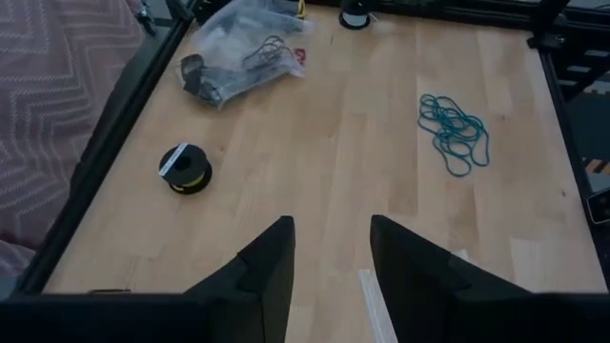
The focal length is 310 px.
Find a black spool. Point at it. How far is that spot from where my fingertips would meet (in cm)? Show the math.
Where the fingertips would meet: at (335, 228), depth: about 11.0 cm
Black spool: at (185, 172), depth: about 43.4 cm
Ahead = object depth - fingertip depth = 43.4 - 11.0 = 32.4 cm
Right of the fingertips: about -18.2 cm
Down from the fingertips: about -2.1 cm
Distance = sqrt(ahead^2 + right^2 + down^2) = sqrt(32.4^2 + (-18.2)^2 + (-2.1)^2) = 37.2 cm
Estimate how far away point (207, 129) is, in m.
0.51
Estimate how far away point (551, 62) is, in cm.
60.8
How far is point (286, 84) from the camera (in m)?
0.56
